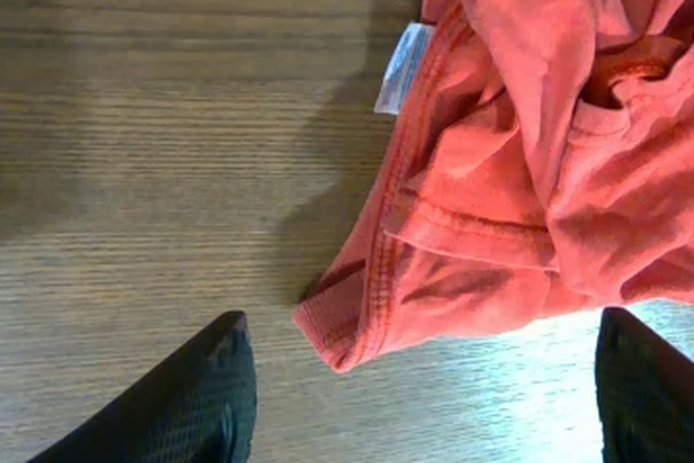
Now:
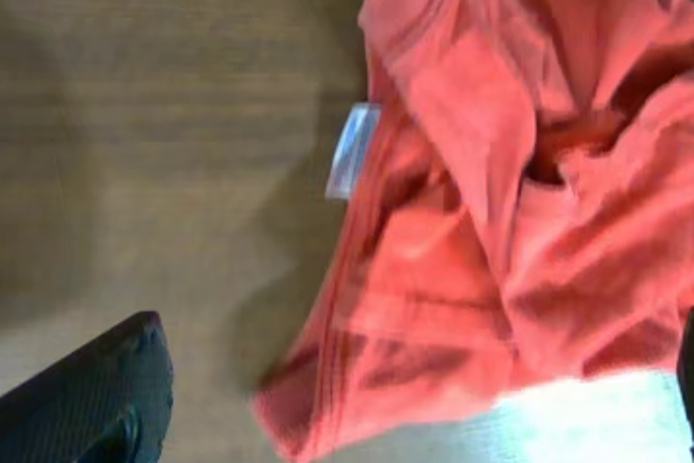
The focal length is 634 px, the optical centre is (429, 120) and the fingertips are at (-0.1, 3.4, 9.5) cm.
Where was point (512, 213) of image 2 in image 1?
[565, 134]
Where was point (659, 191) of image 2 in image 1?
out of view
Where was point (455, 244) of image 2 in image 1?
[503, 164]
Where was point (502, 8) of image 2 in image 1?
out of view
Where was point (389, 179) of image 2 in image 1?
[441, 96]
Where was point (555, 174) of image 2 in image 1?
[609, 96]
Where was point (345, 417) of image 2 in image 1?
[389, 331]
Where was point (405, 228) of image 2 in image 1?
[456, 144]
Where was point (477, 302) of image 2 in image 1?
[520, 222]
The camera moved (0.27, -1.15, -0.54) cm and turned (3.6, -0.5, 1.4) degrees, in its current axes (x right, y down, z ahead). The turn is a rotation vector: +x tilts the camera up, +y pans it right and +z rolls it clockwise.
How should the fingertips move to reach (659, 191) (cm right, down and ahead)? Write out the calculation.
Match in image 1: out of view, so can't triangulate
Estimated depth ~ 24.2 cm
Right of the camera = (x - centre x) * depth / focal length = (659 - 429) * 24.2 / 634 = 8.8 cm
Down from the camera = (y - centre y) * depth / focal length = (191 - 120) * 24.2 / 634 = 2.7 cm
From the fingertips = (right, down, depth) - fingertips = (8.8, 2.7, 24.2) - (-0.1, 3.4, 9.5) = (8.9, -0.7, 14.7) cm
Between the fingers? no
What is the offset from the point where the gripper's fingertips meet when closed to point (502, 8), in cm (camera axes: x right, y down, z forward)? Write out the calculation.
Match in image 1: out of view, so can't triangulate
Estimated depth ~ 20.6 cm
Right of the camera = (x - centre x) * depth / focal length = (502 - 429) * 20.6 / 634 = 2.4 cm
Down from the camera = (y - centre y) * depth / focal length = (8 - 120) * 20.6 / 634 = -3.6 cm
From the fingertips = (right, down, depth) - fingertips = (2.4, -3.6, 20.6) - (-0.1, 3.4, 9.5) = (2.5, -7.0, 11.1) cm
Between the fingers? no
